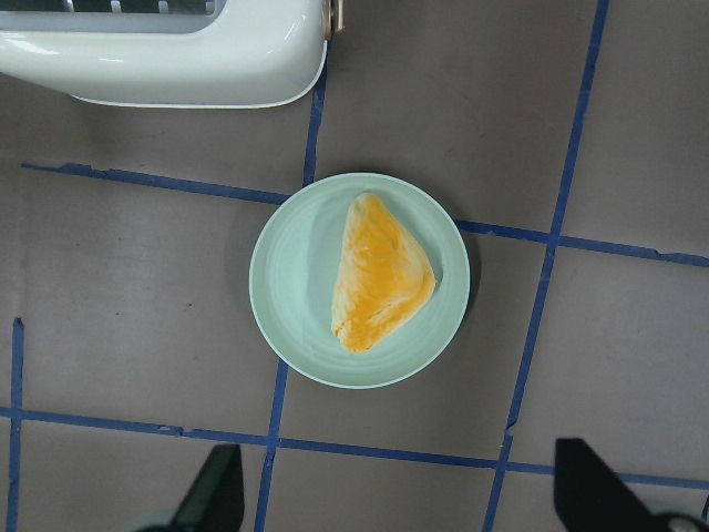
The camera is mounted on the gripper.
| point x=659, y=234 depth | 49.3 centimeters. |
| estimated depth of point x=119, y=479 | 50.3 centimeters. |
| distance camera to point x=407, y=203 | 45.6 centimeters. |
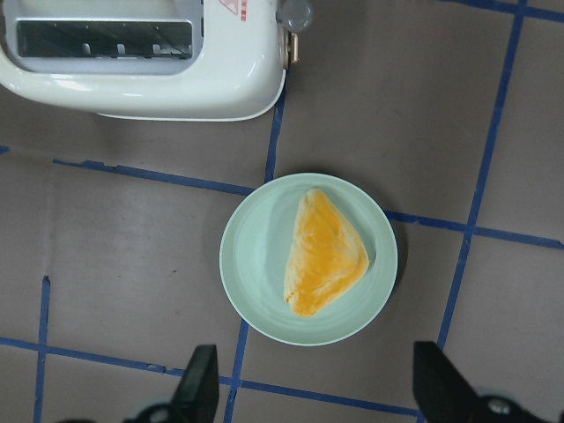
| point x=529, y=18 depth | 42.8 centimeters. |
| estimated depth of point x=519, y=20 | 42.9 centimeters. |
| distance camera to point x=352, y=382 | 50.1 centimeters. |
